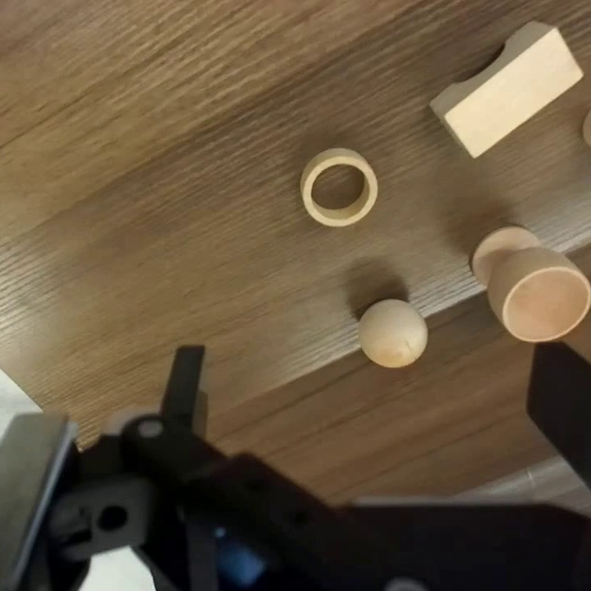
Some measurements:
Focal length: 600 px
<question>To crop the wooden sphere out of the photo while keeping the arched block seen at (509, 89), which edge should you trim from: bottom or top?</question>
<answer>Bottom</answer>
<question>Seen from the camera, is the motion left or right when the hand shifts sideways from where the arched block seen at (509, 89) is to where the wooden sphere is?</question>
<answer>Left</answer>
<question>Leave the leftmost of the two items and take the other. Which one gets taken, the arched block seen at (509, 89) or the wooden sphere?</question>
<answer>The arched block</answer>
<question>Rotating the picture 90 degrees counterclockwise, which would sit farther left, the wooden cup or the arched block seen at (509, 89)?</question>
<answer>The arched block</answer>
